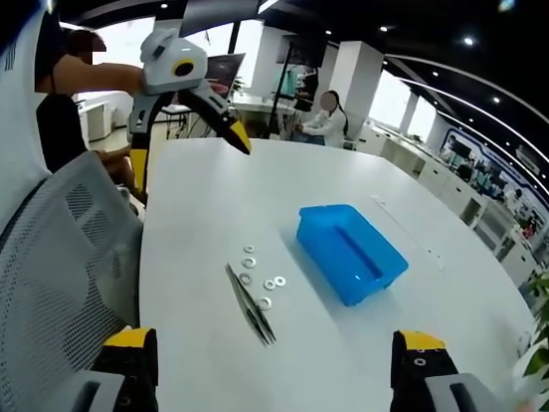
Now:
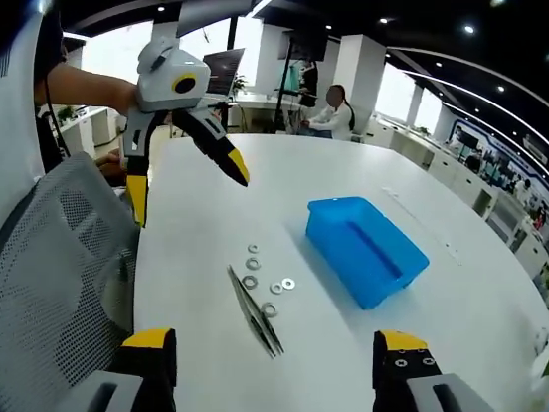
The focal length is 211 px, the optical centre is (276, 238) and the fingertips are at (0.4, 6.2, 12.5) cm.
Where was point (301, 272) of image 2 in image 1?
[292, 271]
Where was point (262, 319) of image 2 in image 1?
[257, 312]
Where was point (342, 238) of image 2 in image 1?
[330, 242]
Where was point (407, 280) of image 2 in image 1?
[387, 281]
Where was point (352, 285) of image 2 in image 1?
[337, 284]
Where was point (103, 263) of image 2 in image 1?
[103, 254]
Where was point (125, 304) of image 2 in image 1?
[126, 296]
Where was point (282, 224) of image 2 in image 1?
[275, 228]
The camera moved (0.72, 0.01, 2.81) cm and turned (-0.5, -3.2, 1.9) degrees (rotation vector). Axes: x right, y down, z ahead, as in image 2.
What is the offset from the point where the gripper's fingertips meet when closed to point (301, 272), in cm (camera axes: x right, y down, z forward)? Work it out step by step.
Match in image 1: (292, 271)
Lens distortion: small
With the camera's turn undone = (292, 271) rotated by (0.5, 3.2, -1.9) degrees = (305, 269)
Shift in x = 305 - 301 = 4 px, too small to triangulate
Depth ≈ 27.1 cm
Right of the camera = (x - centre x) · depth / focal length = (301 - 276) · 27.1 / 211 = 3.2 cm
Down from the camera = (y - centre y) · depth / focal length = (272 - 238) · 27.1 / 211 = 4.4 cm
Offset = (right, down, depth) - fingertips = (3.2, 4.4, 27.1) - (0.4, 6.2, 12.5) = (2.8, -1.8, 14.6) cm
If I closed now, would that point be between the fingertips? no
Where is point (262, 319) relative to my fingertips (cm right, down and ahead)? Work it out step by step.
Match in image 1: (257, 312)
Lens distortion: small
With the camera's turn undone = (257, 312) rotated by (0.5, 3.2, -1.9) degrees = (271, 310)
Shift in x = 271 - 262 = 9 px, too small to triangulate
Depth ≈ 21.2 cm
Right of the camera ≈ -1.5 cm
Down from the camera ≈ 8.6 cm
Offset = (right, down, depth) - fingertips = (-1.5, 8.6, 21.2) - (0.4, 6.2, 12.5) = (-1.9, 2.4, 8.7) cm
If I closed now, would that point be between the fingertips? no
